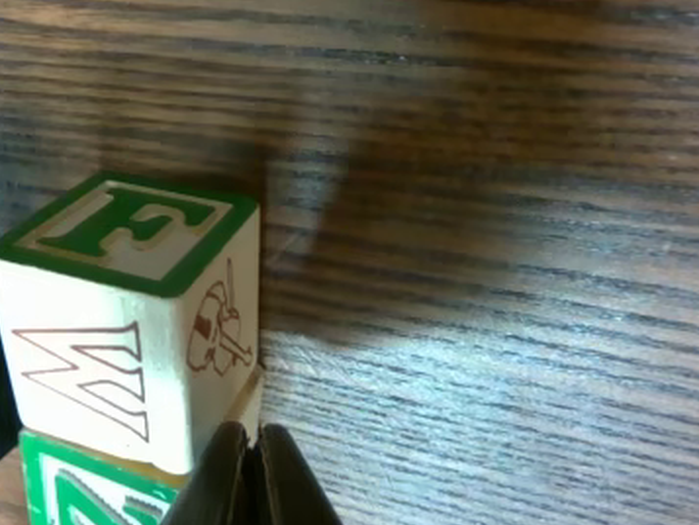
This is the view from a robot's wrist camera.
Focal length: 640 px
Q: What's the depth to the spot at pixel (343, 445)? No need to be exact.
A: 12 centimetres
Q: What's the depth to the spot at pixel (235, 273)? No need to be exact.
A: 9 centimetres
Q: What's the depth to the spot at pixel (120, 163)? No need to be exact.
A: 10 centimetres
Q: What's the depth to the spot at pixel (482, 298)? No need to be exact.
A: 10 centimetres
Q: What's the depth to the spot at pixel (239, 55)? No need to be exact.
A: 9 centimetres
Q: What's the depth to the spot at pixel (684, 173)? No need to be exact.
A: 8 centimetres
